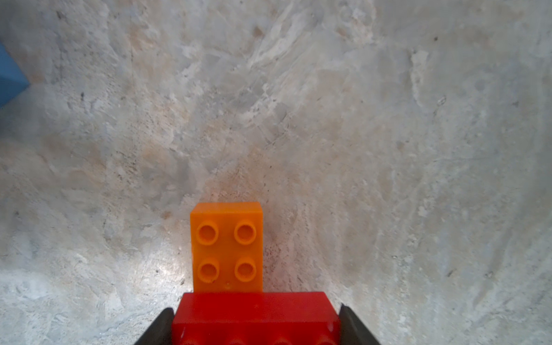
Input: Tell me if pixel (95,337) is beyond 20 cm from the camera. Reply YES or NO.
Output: NO
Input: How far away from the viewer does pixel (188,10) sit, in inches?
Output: approximately 4.3 in
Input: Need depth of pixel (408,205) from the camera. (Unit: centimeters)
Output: approximately 13.4 cm
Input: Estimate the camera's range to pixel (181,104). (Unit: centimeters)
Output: approximately 11.1 cm
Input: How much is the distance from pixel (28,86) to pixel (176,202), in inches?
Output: approximately 3.4 in
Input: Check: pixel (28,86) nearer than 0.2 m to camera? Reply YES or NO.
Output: YES
